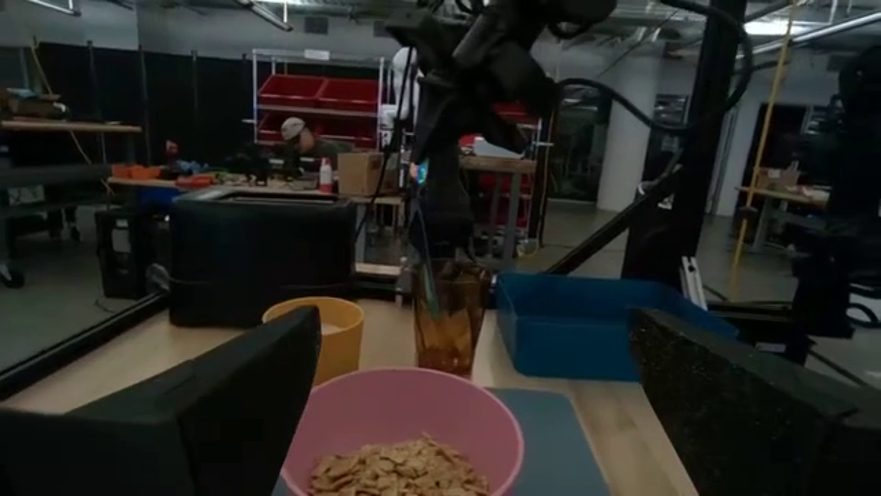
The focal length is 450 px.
Question: Are my finger tips less than 330 millimetres off from the pink bowl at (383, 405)?
Answer: yes

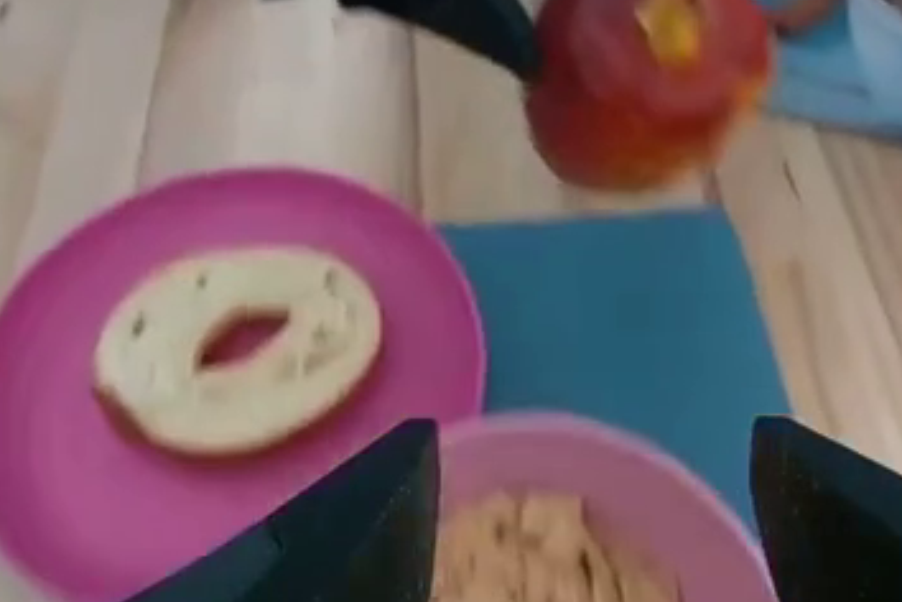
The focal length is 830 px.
Question: Are my finger tips less than 360 millimetres off from the apple?
Answer: yes

